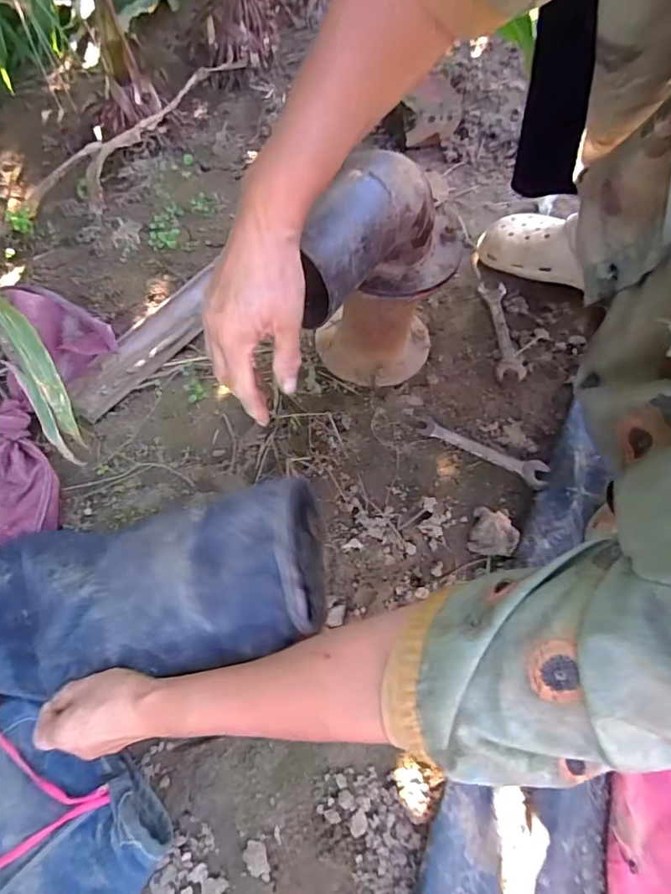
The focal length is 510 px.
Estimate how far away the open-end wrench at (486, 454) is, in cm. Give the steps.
Edges: (419, 420), (544, 481)
True size across the view ~ 16.4 cm
Apparent size = sqrt((544 - 419)**2 + (481 - 420)**2) = 139 px
Depth = focal length * true size / apparent size = 510 * 16.4 / 139 = 60.2 cm
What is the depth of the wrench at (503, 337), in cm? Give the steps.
Edges: (498, 283), (520, 382)
True size across the view ~ 13.7 cm
Apparent size = sqrt((520 - 498)**2 + (382 - 283)**2) = 101 px
Depth = focal length * true size / apparent size = 510 * 13.7 / 101 = 69.2 cm
